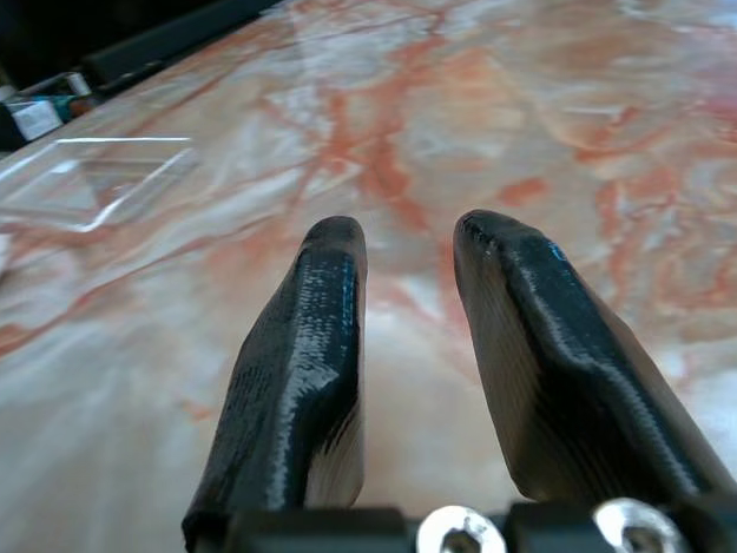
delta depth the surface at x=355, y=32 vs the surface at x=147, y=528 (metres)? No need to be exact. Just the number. 0.47
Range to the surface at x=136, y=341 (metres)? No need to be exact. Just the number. 0.23
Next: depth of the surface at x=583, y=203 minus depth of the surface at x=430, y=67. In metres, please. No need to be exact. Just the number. -0.21
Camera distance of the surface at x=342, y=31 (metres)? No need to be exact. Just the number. 0.66
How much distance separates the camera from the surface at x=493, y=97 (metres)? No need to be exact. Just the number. 0.35
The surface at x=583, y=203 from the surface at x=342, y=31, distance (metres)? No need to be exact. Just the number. 0.54
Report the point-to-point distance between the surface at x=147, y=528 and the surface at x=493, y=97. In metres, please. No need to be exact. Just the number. 0.34
